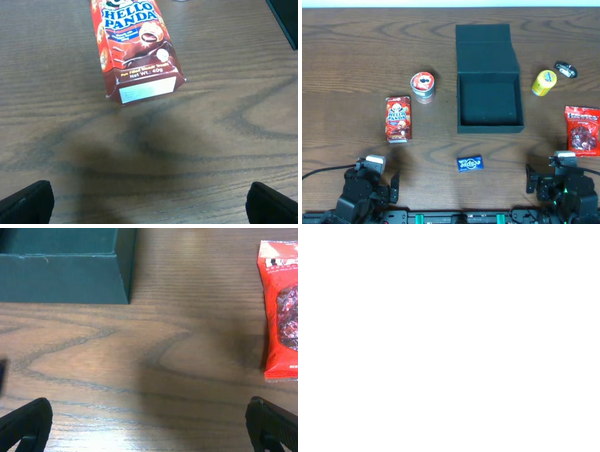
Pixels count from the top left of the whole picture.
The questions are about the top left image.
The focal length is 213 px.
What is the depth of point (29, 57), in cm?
24.2
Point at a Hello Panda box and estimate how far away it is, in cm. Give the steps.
Pixel: (133, 45)
Opposite edges: (99, 54), (171, 41)
Apparent size = √((171 - 99)² + (54 - 41)²) = 73 px
Actual size ≈ 7.2 cm
Depth = focal length × actual size / apparent size = 213 × 7.2 / 73 = 21.0 cm
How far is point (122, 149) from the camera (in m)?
0.207
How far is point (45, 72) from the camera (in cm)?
23.5
